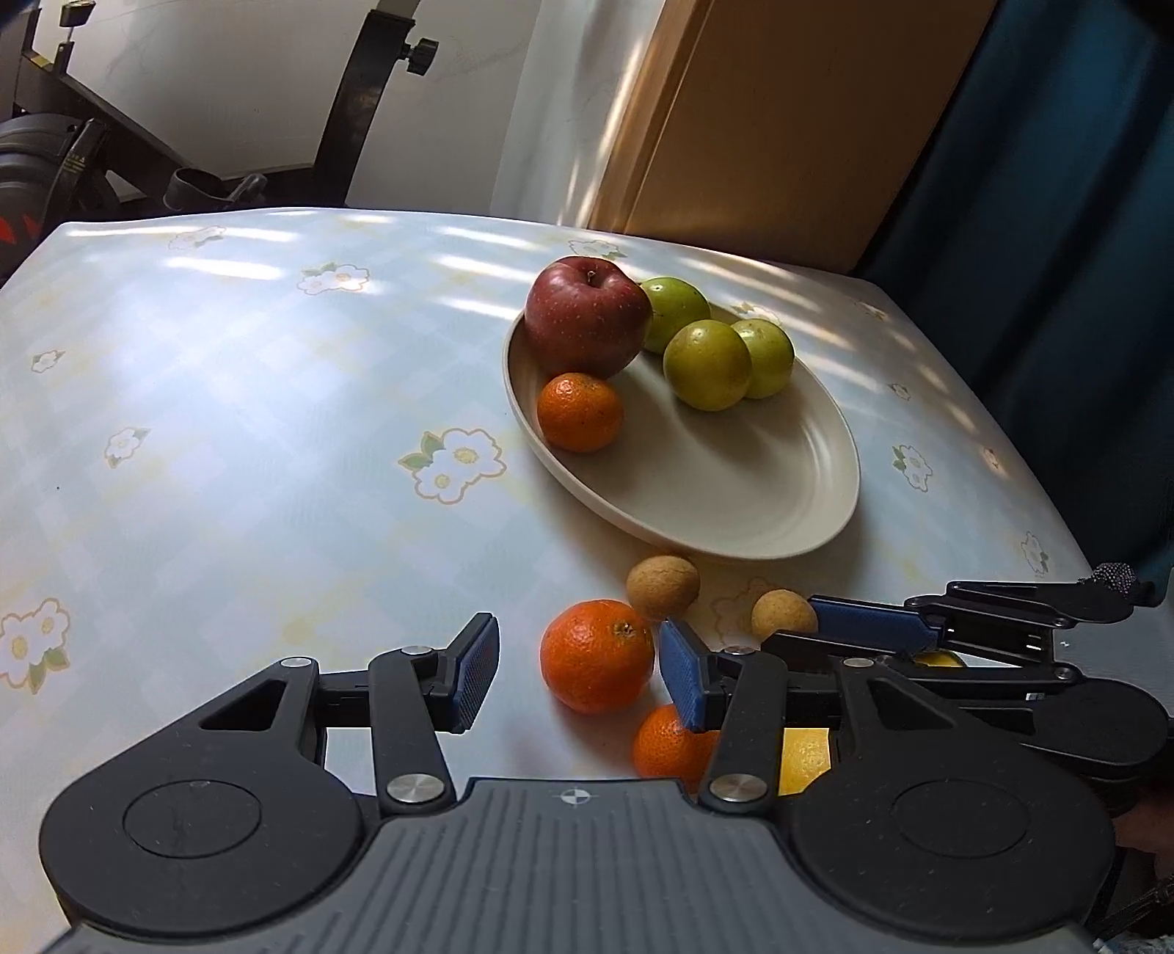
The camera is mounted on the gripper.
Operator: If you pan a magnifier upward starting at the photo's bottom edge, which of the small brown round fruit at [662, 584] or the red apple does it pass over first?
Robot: the small brown round fruit
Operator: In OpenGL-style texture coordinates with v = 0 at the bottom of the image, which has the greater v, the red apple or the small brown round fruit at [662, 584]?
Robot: the red apple
